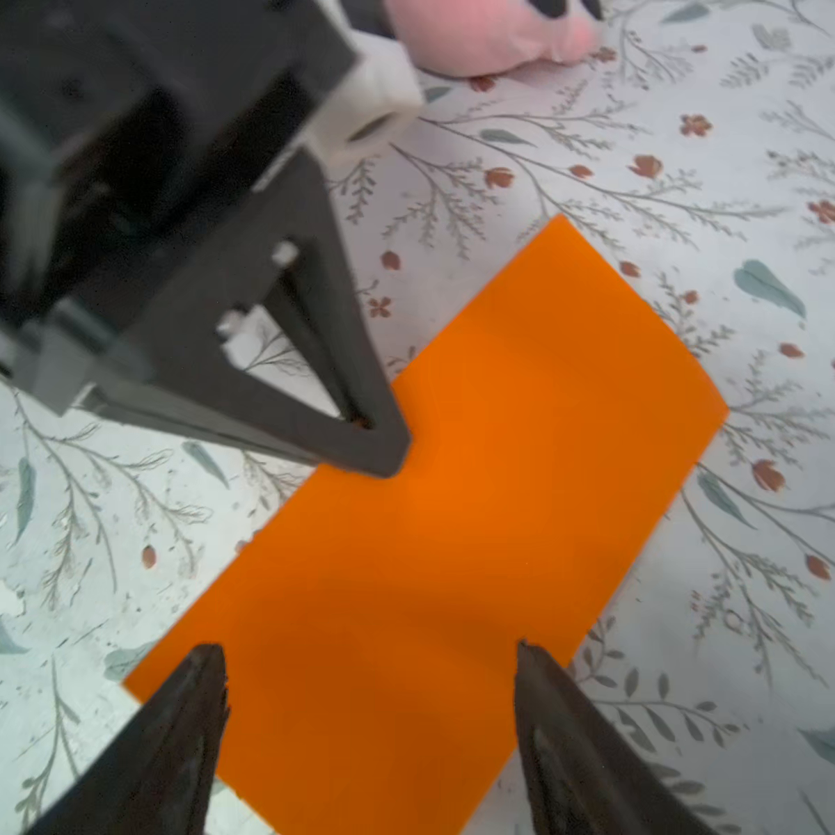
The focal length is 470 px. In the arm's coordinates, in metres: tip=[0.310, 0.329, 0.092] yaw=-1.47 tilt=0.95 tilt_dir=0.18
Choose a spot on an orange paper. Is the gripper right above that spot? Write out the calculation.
Orange paper: at (371, 613)
Where the gripper would land: (381, 671)
Error right in the image ≈ -0.003 m
Error up in the image ≈ 0.014 m
Image right, in the arm's axes = (cos(yaw), sin(yaw)) = (cos(-1.47), sin(-1.47)) = (0.101, -0.995)
Image up, in the arm's axes = (-sin(yaw), cos(yaw)) = (0.995, 0.101)
Move = error right × image right + error up × image up = -0.003 × (0.101, -0.995) + 0.014 × (0.995, 0.101) = (0.014, 0.004) m
Target = tip + move = (0.310, 0.329) + (0.014, 0.004) = (0.324, 0.333) m
Length of the move = √(0.014² + 0.004²) = 0.015 m
Lined up (within 0.02 m)? 0.015 < 0.02, so yes
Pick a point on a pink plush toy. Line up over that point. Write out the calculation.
Pink plush toy: at (464, 39)
Where the gripper would land: (381, 671)
Error right in the image ≈ 0.048 m
Error up in the image ≈ 0.264 m
Image right, in the arm's axes = (cos(yaw), sin(yaw)) = (cos(-1.47), sin(-1.47)) = (0.101, -0.995)
Image up, in the arm's axes = (-sin(yaw), cos(yaw)) = (0.995, 0.101)
Move = error right × image right + error up × image up = 0.048 × (0.101, -0.995) + 0.264 × (0.995, 0.101) = (0.268, -0.021) m
Target = tip + move = (0.310, 0.329) + (0.268, -0.021) = (0.578, 0.308) m
Length of the move = √(0.268² + (-0.021)²) = 0.269 m
Lined up to begin with (within 0.02 m)? 0.269 ≥ 0.02, so no
